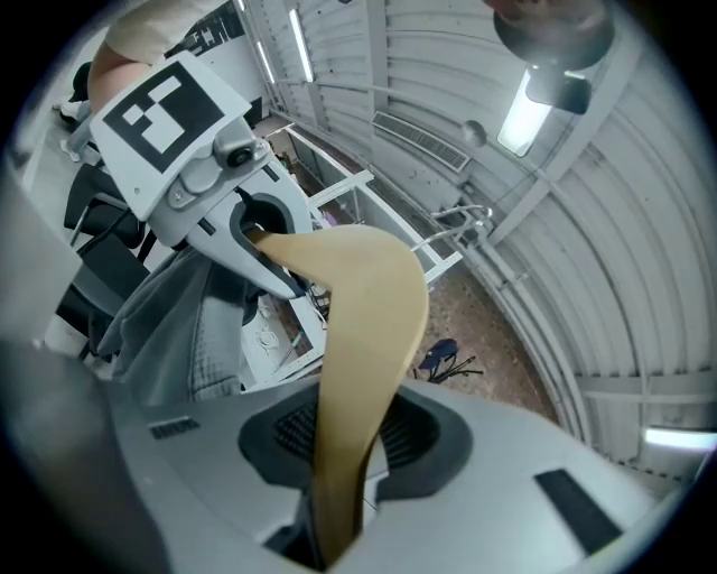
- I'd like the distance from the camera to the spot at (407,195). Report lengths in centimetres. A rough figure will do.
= 169
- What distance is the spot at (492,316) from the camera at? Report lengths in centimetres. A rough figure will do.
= 140
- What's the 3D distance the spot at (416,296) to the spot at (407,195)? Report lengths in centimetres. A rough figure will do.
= 196
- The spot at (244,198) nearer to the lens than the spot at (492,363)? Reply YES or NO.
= YES
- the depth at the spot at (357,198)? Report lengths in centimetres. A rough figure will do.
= 134
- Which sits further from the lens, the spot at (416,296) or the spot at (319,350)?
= spot at (319,350)
